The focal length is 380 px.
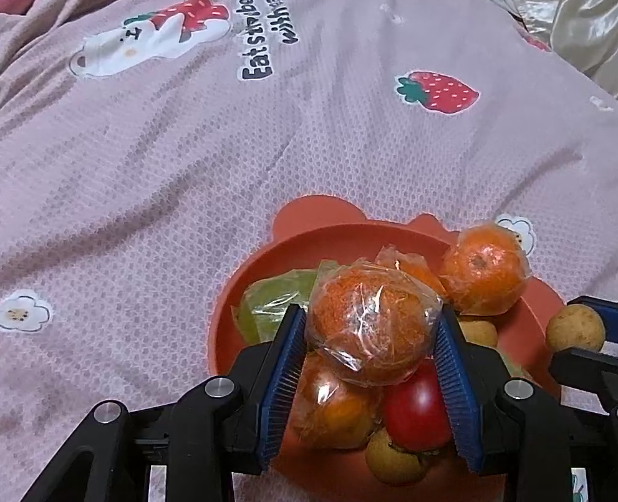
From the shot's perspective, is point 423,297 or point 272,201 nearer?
point 423,297

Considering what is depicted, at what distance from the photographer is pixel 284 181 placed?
0.687 feet

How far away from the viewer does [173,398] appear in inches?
5.74

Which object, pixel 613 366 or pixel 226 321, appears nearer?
pixel 613 366

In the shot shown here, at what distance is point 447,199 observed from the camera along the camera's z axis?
0.692ft

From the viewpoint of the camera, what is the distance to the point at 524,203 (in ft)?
0.70

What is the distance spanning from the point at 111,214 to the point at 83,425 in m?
0.13

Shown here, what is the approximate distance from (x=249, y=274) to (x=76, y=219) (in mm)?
96

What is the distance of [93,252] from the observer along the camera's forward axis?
0.17 m

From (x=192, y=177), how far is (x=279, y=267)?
0.233 feet

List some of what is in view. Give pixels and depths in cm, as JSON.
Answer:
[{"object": "bed", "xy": [131, 176], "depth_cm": 19.3}, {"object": "red tomato", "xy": [418, 410], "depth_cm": 11.5}, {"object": "orange plate", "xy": [227, 333], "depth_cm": 15.5}]

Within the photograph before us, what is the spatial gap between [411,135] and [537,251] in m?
0.11

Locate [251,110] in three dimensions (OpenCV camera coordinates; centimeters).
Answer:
(-4.0, -9.1, 23.8)

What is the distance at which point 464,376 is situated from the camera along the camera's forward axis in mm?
81

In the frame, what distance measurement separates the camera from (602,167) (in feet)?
0.79

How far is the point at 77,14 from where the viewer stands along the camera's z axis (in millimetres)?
311

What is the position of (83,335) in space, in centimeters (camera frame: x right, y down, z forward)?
(-10.3, 3.9, 15.0)

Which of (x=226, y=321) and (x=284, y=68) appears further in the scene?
(x=284, y=68)
